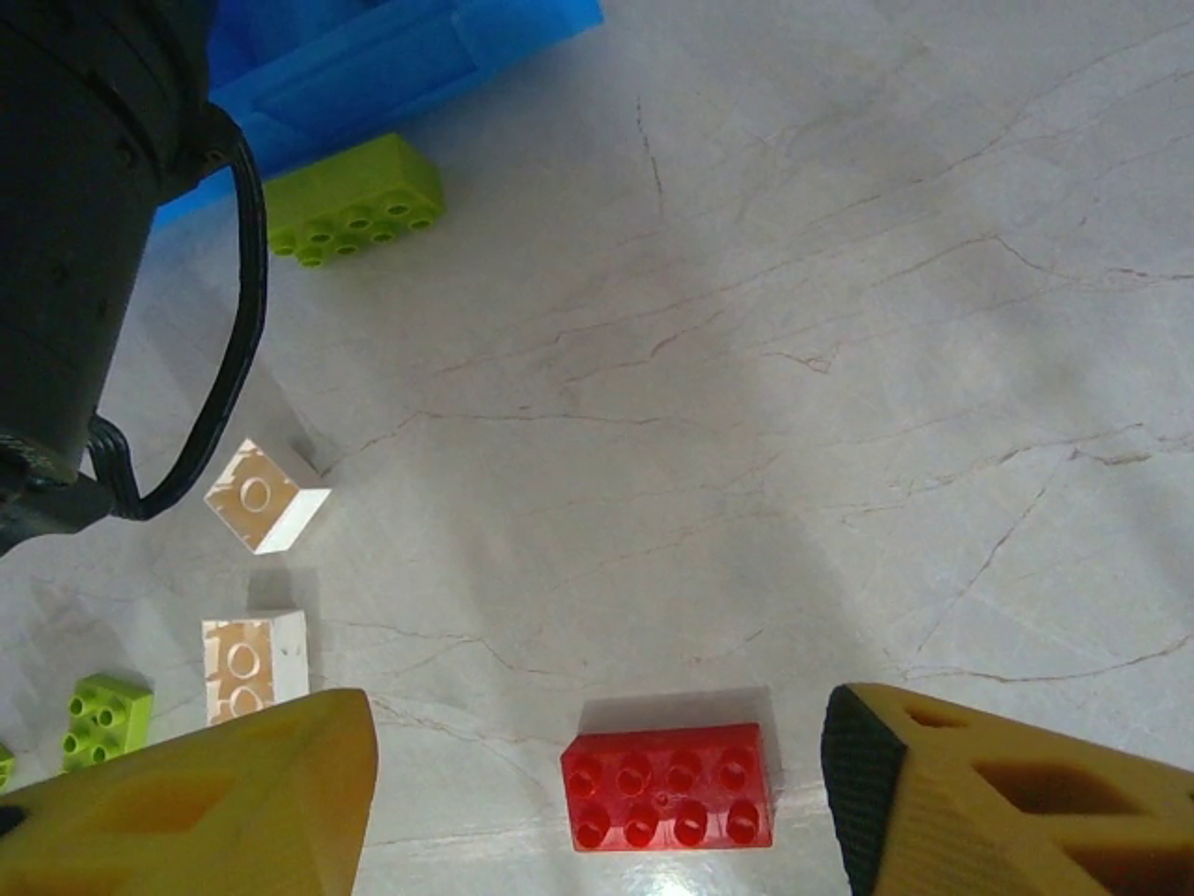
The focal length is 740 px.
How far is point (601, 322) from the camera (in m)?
0.258
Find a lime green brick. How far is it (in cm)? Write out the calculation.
Location: (109, 708)
Endpoints: (72, 720), (145, 734)
Apparent size = √((145 − 72)² + (734 − 720)²) = 74 px
Actual size ≈ 3.2 cm
Depth = focal length × actual size ÷ apparent size = 740 × 3.2 ÷ 74 = 32.0 cm
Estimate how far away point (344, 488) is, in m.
0.284
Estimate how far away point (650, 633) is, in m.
0.250
